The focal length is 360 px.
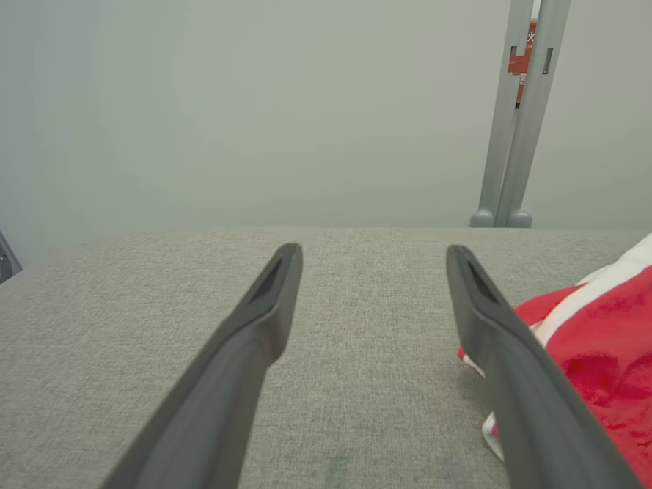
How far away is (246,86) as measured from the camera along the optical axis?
0.56m

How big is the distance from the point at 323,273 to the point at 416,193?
0.39m

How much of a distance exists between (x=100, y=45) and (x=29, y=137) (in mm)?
234

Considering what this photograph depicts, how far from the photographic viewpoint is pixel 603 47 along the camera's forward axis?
45.4cm

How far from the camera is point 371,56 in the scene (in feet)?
1.67

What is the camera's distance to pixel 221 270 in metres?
0.29

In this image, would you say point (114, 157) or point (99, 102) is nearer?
point (99, 102)

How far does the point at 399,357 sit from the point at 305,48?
0.48 m

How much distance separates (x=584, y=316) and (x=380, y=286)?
12.4 cm

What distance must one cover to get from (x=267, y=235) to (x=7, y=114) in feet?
2.00

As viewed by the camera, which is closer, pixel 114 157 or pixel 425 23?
pixel 425 23

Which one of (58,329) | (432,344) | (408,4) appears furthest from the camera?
(408,4)

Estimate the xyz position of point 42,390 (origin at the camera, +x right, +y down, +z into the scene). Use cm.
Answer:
(-15.6, 8.0, 20.9)

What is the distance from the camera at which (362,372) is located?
0.19 meters

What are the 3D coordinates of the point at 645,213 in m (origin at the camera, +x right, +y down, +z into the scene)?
(0.560, -0.054, 0.569)

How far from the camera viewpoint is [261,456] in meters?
0.16

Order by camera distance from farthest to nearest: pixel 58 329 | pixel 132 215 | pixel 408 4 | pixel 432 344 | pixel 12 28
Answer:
pixel 132 215, pixel 12 28, pixel 408 4, pixel 58 329, pixel 432 344

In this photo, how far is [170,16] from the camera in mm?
521

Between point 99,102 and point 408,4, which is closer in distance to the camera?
point 408,4

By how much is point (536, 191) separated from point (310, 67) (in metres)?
0.42

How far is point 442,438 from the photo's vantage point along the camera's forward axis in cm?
15.8

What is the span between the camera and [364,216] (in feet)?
2.14

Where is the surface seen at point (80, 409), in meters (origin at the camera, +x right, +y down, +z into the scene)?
(-0.126, 0.085, 0.194)
